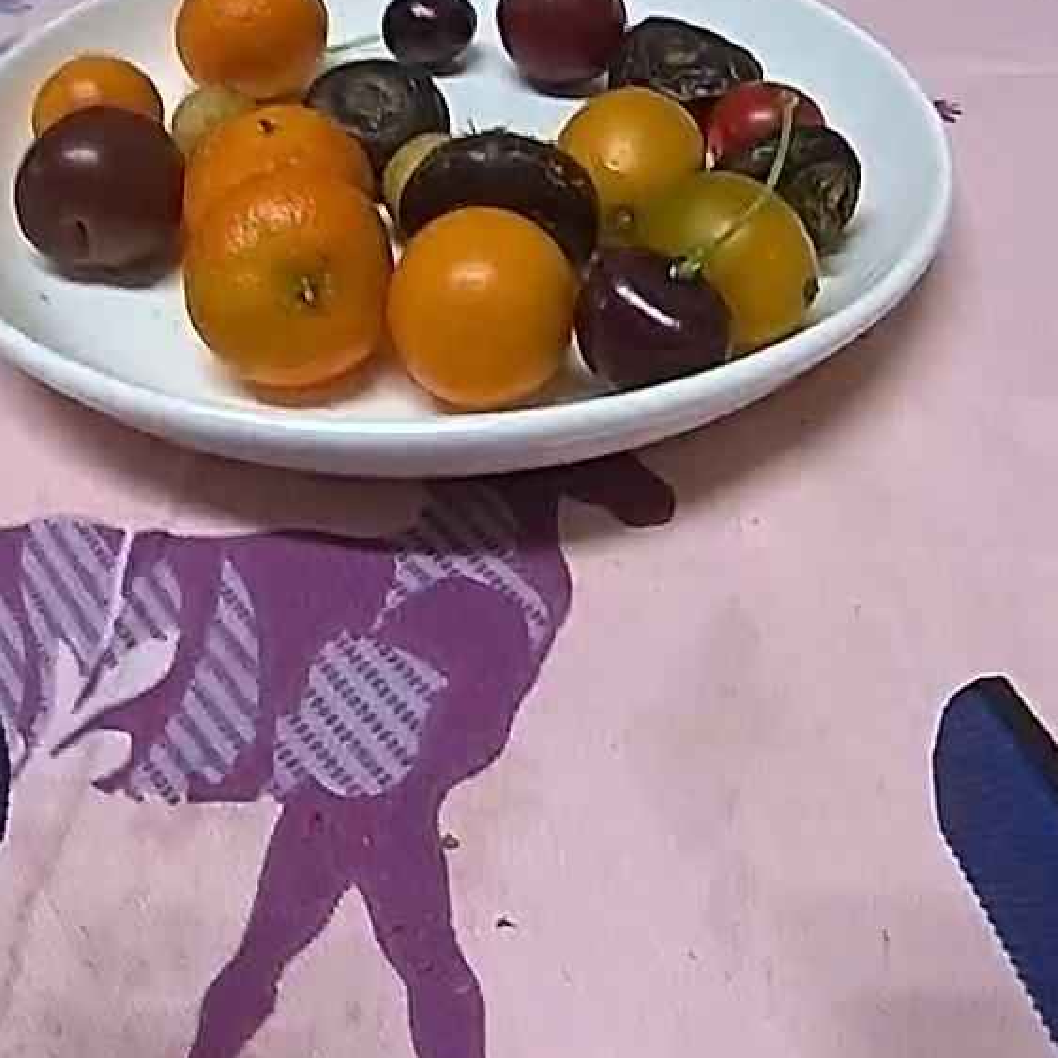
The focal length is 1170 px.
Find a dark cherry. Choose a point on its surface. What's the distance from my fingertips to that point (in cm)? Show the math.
Where the fingertips would meet: pixel (484, 689), depth: about 12.9 cm
Dark cherry: pixel (652, 320), depth: about 20.8 cm
Forward = object depth - fingertip depth = 20.8 - 12.9 = 7.9 cm
Right of the fingertips: about 3.1 cm
Down from the fingertips: about -4.5 cm
Total distance = sqrt(forward^2 + right^2 + down^2) = sqrt(7.9^2 + 3.1^2 + (-4.5)^2) = 9.6 cm
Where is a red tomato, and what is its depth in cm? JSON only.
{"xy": [756, 106], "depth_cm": 28.6}
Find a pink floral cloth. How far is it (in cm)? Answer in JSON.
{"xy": [472, 996], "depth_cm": 15.1}
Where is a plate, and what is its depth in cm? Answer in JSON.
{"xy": [841, 65], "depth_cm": 31.2}
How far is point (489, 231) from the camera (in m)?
0.221
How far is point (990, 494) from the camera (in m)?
0.216
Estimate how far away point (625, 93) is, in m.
0.266
